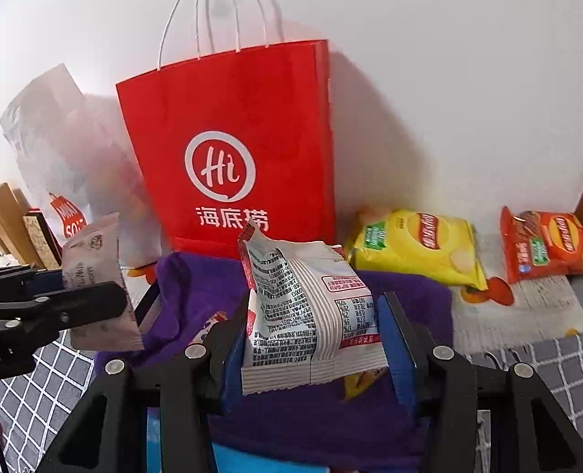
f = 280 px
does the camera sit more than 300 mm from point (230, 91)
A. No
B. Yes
A
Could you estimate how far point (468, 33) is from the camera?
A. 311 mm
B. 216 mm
B
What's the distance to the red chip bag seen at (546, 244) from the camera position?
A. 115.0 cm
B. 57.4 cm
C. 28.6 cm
C
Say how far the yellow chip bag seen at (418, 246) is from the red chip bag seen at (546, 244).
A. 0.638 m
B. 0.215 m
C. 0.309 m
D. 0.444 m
B
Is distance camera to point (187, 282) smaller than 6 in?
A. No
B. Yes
A
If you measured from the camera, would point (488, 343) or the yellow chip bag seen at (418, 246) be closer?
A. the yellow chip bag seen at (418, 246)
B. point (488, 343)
B
